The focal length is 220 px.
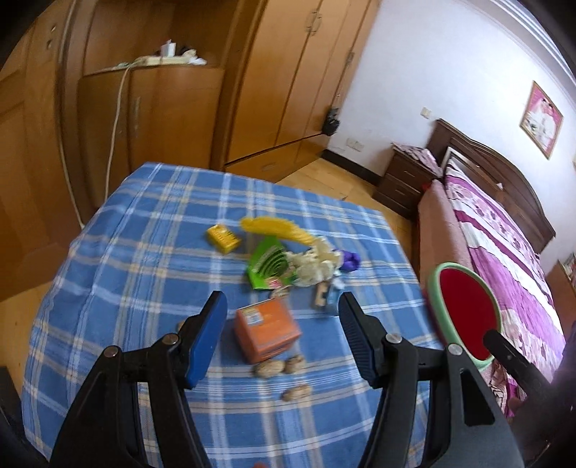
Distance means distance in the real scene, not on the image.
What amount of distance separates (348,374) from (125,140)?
88.7 cm

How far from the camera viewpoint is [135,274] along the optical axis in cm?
22.0

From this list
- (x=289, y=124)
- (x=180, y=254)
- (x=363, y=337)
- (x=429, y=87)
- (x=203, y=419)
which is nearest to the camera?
(x=363, y=337)

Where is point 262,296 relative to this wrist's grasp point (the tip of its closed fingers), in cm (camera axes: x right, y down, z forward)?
(-2.7, 3.5, 12.7)

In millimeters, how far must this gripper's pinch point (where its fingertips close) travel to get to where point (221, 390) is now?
128

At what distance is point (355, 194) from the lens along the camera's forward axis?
186.0 cm

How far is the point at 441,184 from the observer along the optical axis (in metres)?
1.510

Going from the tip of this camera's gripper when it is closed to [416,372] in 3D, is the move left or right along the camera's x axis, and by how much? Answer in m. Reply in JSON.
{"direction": "right", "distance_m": 0.043}

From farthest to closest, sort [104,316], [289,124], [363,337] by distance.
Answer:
[289,124] > [104,316] > [363,337]

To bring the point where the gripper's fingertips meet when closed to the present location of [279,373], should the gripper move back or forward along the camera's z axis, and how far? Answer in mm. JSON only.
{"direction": "forward", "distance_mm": 63}

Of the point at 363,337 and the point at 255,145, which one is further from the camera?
the point at 255,145

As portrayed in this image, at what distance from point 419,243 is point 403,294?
119.7 centimetres

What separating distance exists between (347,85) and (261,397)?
2211mm

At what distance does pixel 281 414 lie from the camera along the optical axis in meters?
0.161

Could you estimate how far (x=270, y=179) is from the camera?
1.417m

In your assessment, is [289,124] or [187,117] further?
[289,124]

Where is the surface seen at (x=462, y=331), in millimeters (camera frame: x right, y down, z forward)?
(447, 235, 388)

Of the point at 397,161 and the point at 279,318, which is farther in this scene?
the point at 397,161

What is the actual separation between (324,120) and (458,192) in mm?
1263

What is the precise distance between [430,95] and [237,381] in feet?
7.768

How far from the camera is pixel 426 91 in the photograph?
1.403 m

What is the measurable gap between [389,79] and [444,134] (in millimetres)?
731

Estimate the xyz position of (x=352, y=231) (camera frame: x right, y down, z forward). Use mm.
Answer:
(129, -13, 413)

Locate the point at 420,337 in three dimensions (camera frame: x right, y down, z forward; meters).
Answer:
(0.205, 0.150, 0.265)

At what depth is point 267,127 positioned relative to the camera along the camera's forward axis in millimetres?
1009

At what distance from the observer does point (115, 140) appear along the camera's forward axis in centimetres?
55.3

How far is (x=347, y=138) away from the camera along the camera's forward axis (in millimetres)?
2054
